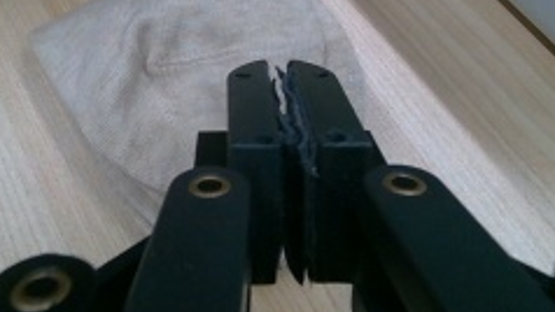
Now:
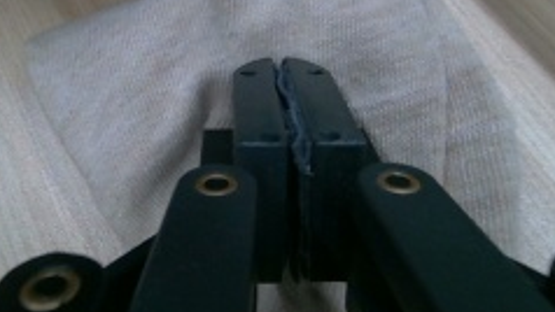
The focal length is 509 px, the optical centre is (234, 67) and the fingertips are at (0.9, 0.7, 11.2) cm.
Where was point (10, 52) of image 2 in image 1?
[6, 36]
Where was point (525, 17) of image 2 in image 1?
[385, 14]
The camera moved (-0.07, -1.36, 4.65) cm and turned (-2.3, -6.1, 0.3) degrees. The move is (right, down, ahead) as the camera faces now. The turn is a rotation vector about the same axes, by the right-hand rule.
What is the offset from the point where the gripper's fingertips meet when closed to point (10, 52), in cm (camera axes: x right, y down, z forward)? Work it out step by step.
Match in image 1: (6, 36)
Lens distortion: small
Without the rotation = (6, 36) rotated by (2.3, 6.1, -0.3) degrees = (68, 18)
Disparity in x = 68 − 10 = 58 px
Pixels from centre = 68 − 234 = -166 px
Depth = (focal length × move right − pixels from centre × move ahead) ÷ disparity = (509 × (-0.07) − (-166) × 4.65) ÷ 58 = (-35.63 − (-771.9)) ÷ 58 = 736.27 ÷ 58 = 12.7 cm
Right of the camera = (x − centre x) × depth ÷ focal length = (10 − 234) × 12.7 ÷ 509 = -5.6 cm
Down from the camera = (y − centre y) × depth ÷ focal length = (52 − 67) × 12.7 ÷ 509 = -0.4 cm
Offset = (right, down, depth) − fingertips = (-5.6, -0.4, 12.7) − (0.9, 0.7, 11.2) = (-6.5, -1.1, 1.5) cm
If I closed now, would that point be between the fingertips? no
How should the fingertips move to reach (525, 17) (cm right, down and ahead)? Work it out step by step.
Match in image 1: (385, 14)
Lens distortion: small
Without the rotation = (385, 14) rotated by (2.3, 6.1, -0.3) degrees = (447, -10)
Disparity in x = 447 − 525 = -78 px
Pixels from centre = 447 − 234 = 213 px
Depth = (focal length × move right − pixels from centre × move ahead) ÷ disparity = (509 × (-0.07) − 213 × 4.65) ÷ (-78) = (-35.63 − 990.45) ÷ (-78) = -1026.08 ÷ (-78) = 13.2 cm
Right of the camera = (x − centre x) × depth ÷ focal length = (525 − 234) × 13.2 ÷ 509 = 7.5 cm
Down from the camera = (y − centre y) × depth ÷ focal length = (17 − 67) × 13.2 ÷ 509 = -1.3 cm
Offset = (right, down, depth) − fingertips = (7.5, -1.3, 13.2) − (0.9, 0.7, 11.2) = (6.6, -2.0, 2.0) cm
If I closed now, would that point be between the fingertips? no
